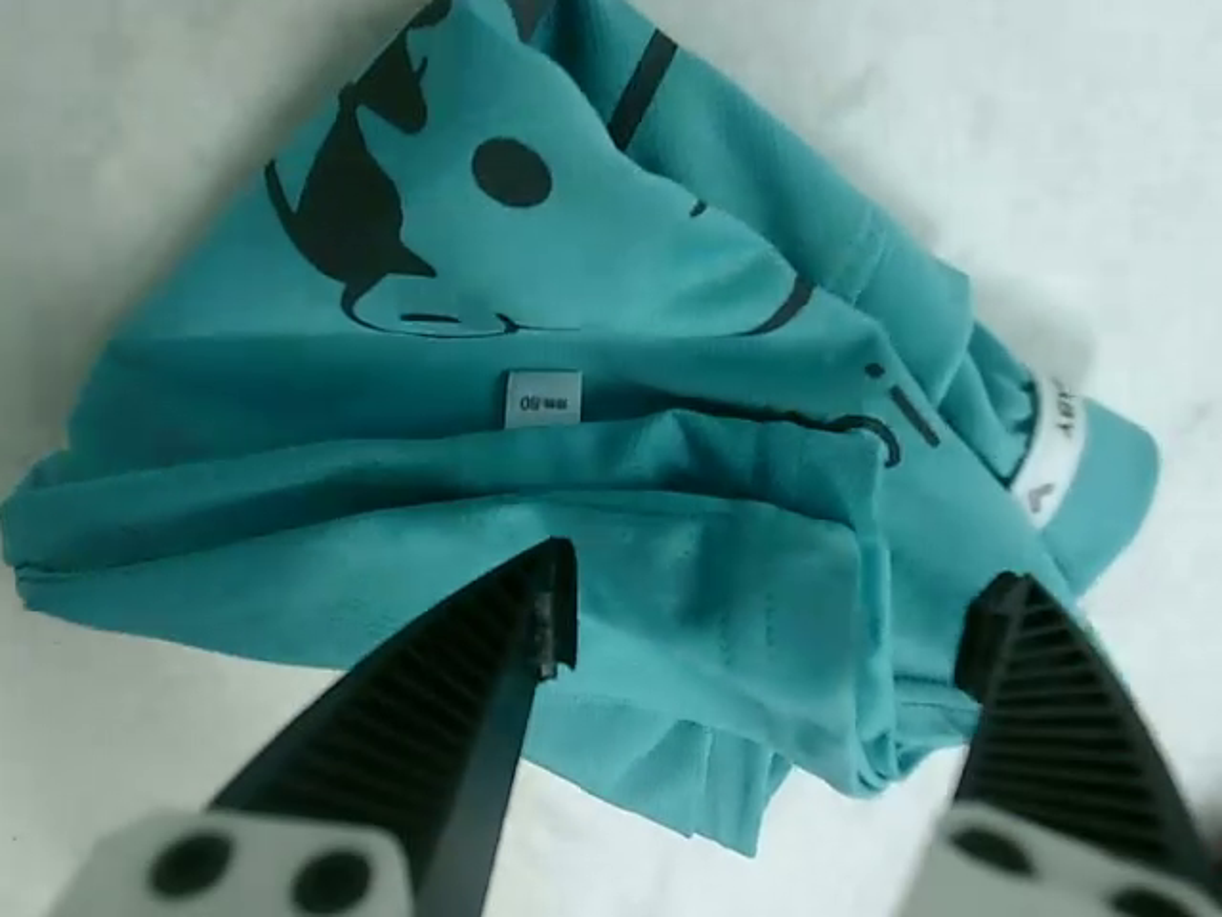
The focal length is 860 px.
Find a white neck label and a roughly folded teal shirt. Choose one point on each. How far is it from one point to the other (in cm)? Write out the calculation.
White neck label: pixel (1047, 447), depth ≈ 14.3 cm
Roughly folded teal shirt: pixel (573, 384), depth ≈ 15.0 cm
Gap in the image plane ≈ 8.0 cm
Depth gap = 15.0 - 14.3 = 0.7 cm
Distance = √(gap in the image plane² + depth gap²) = √(8.0² + 0.7²) = 8.0 cm
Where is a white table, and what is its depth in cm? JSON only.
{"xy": [155, 113], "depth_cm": 15.0}
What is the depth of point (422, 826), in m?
0.08
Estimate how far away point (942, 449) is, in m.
0.14
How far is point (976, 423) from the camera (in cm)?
14.3
